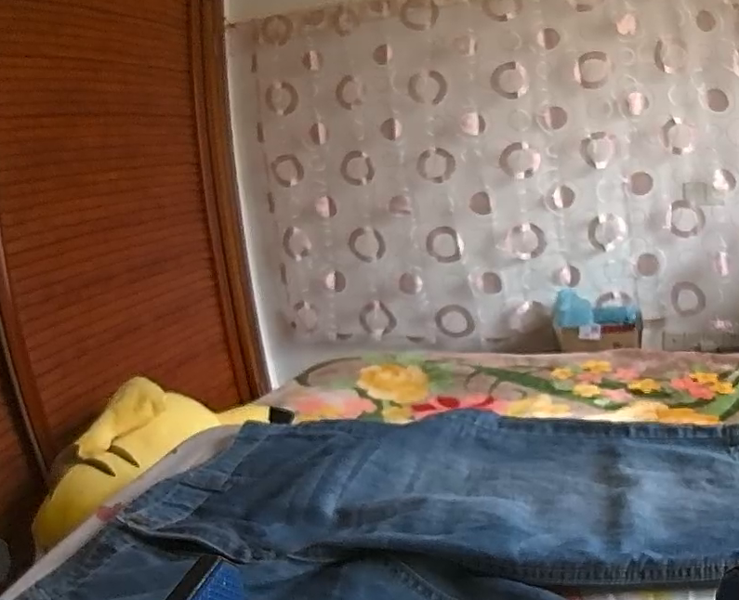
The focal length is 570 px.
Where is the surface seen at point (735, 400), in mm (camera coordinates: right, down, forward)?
(835, 211, 1106)

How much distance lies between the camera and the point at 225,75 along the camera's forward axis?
2391 mm

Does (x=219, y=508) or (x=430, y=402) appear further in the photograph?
(x=430, y=402)

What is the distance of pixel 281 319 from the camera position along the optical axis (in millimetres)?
2593

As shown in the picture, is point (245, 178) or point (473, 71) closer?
point (473, 71)

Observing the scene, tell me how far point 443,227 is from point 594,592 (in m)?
2.008

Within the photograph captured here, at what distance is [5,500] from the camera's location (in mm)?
842

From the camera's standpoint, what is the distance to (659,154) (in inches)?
74.78

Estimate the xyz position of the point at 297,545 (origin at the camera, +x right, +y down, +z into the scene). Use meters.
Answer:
(-0.054, 0.167, 0.370)

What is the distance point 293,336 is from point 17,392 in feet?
5.684

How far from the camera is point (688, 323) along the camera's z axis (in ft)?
6.429

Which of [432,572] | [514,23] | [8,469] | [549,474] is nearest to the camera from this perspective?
[432,572]

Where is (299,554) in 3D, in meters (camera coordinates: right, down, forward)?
(-0.052, 0.167, 0.356)

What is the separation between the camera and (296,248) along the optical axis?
248.6 cm

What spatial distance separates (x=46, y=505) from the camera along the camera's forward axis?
0.717 meters

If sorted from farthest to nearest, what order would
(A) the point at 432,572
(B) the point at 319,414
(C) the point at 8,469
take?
(B) the point at 319,414 > (C) the point at 8,469 > (A) the point at 432,572

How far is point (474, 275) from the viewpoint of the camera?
7.390 ft

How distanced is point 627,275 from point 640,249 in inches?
4.55

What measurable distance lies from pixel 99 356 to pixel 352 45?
1.669m

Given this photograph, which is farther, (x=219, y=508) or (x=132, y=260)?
(x=132, y=260)

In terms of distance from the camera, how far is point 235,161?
249.2 centimetres

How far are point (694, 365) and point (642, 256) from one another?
0.781 m

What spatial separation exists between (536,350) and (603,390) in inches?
37.04
